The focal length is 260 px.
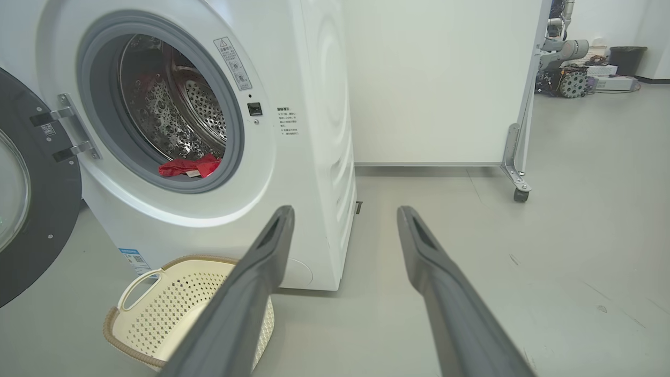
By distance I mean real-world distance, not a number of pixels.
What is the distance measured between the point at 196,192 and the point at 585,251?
100.1 centimetres

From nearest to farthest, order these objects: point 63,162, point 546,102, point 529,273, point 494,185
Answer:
point 63,162 → point 529,273 → point 494,185 → point 546,102

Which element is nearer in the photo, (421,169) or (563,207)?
(563,207)

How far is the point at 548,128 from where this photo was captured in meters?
1.500

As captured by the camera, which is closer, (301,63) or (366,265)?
(301,63)

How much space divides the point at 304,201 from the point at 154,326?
42.9 cm

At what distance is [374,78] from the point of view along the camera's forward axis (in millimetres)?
944

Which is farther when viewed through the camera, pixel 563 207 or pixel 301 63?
pixel 563 207

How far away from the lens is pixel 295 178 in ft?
1.581

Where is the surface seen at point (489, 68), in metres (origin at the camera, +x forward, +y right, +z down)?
(0.866, 0.493, -0.383)

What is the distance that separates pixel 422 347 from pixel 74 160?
0.790 meters

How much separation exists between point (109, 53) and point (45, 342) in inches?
28.00

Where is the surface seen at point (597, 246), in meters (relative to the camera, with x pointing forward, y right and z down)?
(0.702, 0.735, 0.160)

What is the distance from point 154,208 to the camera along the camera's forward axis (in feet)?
1.954

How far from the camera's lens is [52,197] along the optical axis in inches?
18.23

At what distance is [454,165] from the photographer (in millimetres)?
1066

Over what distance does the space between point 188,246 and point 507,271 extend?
80.2 centimetres

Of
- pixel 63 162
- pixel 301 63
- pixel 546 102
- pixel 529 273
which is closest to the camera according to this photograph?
pixel 301 63

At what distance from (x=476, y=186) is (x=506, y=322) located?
0.604m

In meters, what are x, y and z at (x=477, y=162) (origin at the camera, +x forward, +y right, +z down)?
(1.040, 0.553, -0.103)

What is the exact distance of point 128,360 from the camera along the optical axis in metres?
0.536

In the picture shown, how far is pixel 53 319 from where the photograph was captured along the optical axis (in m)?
0.650

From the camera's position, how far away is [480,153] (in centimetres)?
101.9
